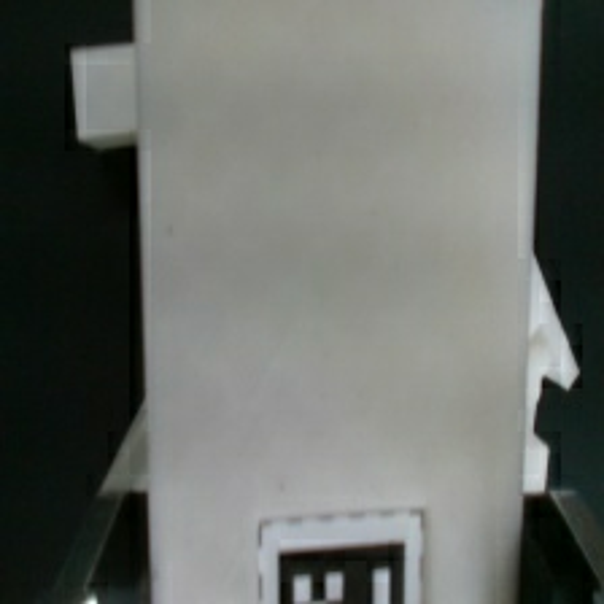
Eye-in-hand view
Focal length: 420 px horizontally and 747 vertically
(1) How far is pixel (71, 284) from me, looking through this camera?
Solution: approx. 21.2 cm
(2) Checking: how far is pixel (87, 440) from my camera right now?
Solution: approx. 21.9 cm
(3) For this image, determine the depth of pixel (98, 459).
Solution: approx. 22.0 cm
